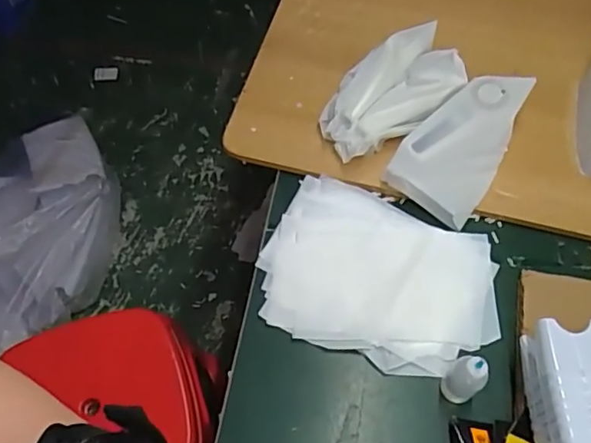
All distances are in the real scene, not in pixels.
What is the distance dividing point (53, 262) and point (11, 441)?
3.508 feet

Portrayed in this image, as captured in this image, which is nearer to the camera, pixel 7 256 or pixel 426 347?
pixel 426 347

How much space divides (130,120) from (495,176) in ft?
3.871

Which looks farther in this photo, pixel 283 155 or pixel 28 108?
pixel 28 108

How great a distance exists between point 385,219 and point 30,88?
4.563 feet

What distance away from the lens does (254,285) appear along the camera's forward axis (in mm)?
660

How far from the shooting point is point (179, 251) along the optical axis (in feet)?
4.768

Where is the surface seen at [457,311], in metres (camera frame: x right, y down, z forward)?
(0.182, 0.101, 0.628)

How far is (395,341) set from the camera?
616mm

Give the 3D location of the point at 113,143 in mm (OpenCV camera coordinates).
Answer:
(-516, -220, 1639)

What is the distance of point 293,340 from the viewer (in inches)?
24.47

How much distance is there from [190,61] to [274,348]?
1373mm

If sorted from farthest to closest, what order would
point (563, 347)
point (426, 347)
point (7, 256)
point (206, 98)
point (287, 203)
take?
point (206, 98), point (7, 256), point (287, 203), point (426, 347), point (563, 347)

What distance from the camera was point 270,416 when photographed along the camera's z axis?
58.3 cm

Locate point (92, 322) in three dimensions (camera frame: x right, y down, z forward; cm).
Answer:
(-30.6, 15.2, 86.6)

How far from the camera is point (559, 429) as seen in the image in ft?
1.572

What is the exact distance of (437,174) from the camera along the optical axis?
0.692m

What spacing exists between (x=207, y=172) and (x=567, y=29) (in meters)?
0.978

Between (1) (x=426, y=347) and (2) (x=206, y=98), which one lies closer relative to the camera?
(1) (x=426, y=347)

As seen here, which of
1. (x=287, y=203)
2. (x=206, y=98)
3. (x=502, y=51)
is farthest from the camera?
(x=206, y=98)

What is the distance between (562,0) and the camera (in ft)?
2.880

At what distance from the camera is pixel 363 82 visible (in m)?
0.735

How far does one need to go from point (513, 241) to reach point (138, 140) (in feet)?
3.968
